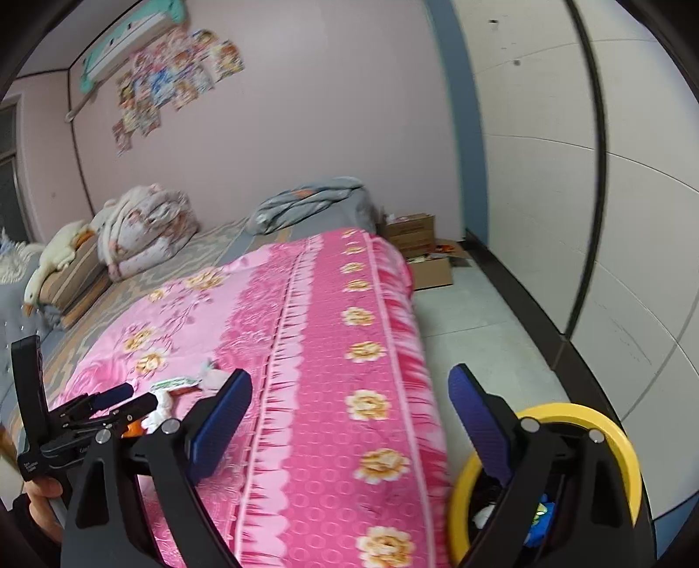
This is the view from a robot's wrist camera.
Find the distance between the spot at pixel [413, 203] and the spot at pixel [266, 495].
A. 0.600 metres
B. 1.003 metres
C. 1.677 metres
C. 1.677 metres
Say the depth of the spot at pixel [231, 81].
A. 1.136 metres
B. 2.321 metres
A. 1.136 metres
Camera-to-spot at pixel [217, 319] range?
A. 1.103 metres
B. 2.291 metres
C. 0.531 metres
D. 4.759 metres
C. 0.531 metres
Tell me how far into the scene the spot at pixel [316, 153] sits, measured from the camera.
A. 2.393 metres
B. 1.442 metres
B. 1.442 metres
